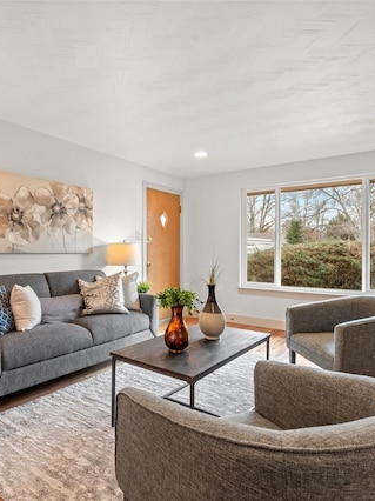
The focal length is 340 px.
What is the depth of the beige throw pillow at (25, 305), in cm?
270.1
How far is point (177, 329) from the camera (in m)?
2.18
